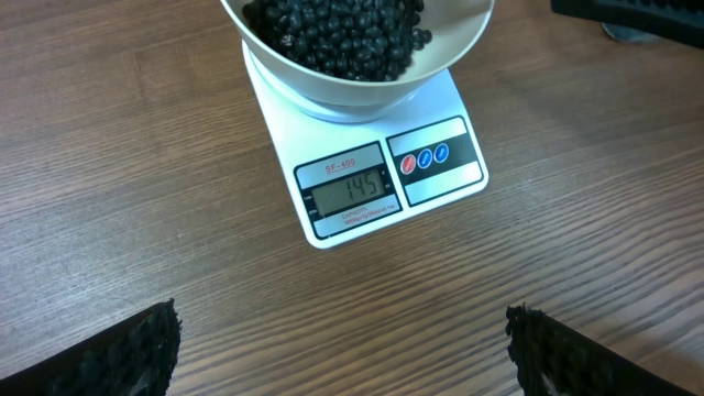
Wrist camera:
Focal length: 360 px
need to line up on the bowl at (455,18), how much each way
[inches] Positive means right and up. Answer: 2.8, 3.0
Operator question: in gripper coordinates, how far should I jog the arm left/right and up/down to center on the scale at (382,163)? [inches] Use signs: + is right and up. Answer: 0.9, -0.8
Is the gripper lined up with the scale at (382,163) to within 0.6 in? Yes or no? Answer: no
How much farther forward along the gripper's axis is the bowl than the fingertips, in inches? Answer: 8.0
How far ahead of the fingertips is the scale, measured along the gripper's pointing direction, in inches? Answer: 7.1
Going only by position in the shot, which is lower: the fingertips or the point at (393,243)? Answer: the fingertips
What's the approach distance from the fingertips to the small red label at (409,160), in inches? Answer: 7.3
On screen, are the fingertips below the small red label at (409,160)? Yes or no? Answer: yes
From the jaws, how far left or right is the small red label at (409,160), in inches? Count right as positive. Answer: 1.7
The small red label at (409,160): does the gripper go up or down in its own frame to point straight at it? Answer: down
